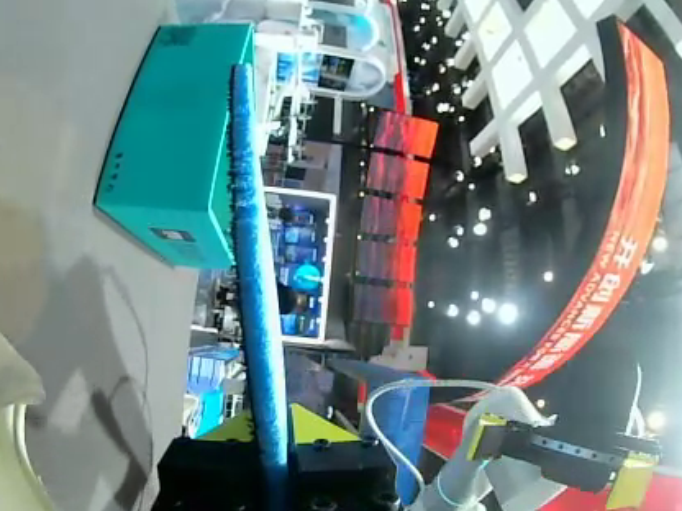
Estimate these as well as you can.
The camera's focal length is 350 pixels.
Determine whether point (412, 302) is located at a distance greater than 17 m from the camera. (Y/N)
N.
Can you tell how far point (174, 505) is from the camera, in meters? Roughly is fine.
0.06 m.
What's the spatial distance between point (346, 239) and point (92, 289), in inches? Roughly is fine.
256 in.
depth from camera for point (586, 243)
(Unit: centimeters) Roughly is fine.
392 cm.
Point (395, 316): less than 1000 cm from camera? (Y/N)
Y.
